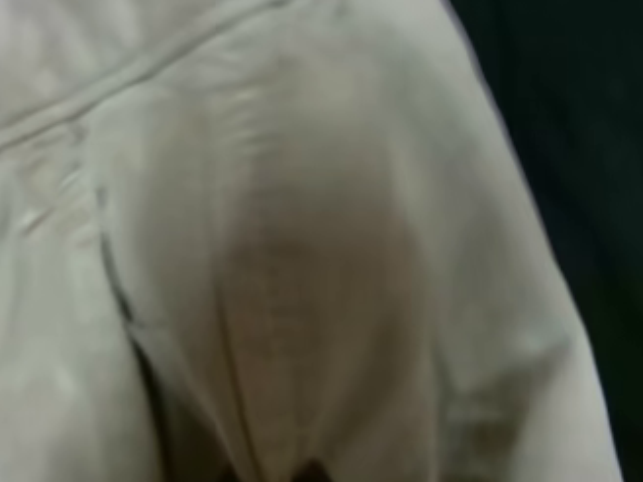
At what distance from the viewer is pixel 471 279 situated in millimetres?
126

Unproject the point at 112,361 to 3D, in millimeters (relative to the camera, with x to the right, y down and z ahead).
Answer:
(-41, 23, 121)

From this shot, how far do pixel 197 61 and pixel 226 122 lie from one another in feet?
0.046

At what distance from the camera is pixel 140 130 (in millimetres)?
126

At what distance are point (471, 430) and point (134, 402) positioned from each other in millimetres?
64

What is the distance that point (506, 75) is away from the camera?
133 millimetres

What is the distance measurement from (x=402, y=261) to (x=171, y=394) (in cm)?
5.1

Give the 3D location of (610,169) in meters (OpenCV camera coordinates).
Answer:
(0.058, -0.014, 0.133)

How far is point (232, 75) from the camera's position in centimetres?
12.6

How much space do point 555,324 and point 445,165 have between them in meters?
0.038

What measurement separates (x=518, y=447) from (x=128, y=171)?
0.092 m

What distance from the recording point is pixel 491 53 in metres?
0.134

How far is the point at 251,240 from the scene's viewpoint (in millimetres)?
122

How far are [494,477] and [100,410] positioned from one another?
7.6 centimetres

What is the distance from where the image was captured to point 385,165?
0.126 m

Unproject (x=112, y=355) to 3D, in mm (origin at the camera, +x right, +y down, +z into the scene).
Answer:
(-41, 22, 121)

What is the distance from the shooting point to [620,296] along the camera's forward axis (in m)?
0.131

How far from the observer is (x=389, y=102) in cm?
12.8
